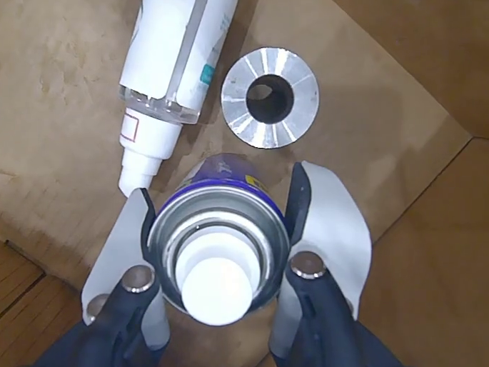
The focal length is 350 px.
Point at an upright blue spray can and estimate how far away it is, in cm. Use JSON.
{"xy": [214, 244], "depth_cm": 8.8}
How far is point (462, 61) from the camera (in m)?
0.136
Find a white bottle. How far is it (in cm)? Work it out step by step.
Pixel: (188, 11)
Opposite edges: (135, 22), (222, 49)
Span in the image = √((222 − 135)² + (49 − 22)²) = 91 px
Actual span ≈ 3.7 cm
Distance from the camera = focal length × actual span ÷ span in the image = 350 × 3.7 ÷ 91 = 14.2 cm
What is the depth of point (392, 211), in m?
0.200
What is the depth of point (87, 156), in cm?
18.7
